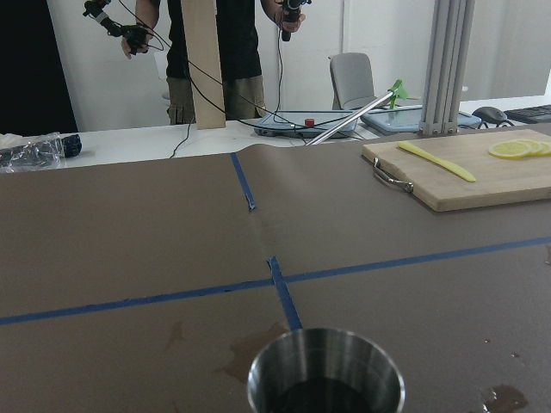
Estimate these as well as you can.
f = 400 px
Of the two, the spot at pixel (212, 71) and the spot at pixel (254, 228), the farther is the spot at pixel (212, 71).
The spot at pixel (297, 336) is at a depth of 16.8 centimeters.
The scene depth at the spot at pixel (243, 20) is 154.5 centimeters.
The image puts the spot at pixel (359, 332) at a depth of 30.5 centimeters.
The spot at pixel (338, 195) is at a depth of 53.6 centimeters.
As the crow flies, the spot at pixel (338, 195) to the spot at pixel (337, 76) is 161.9 centimeters.
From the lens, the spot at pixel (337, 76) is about 200.3 centimeters away.
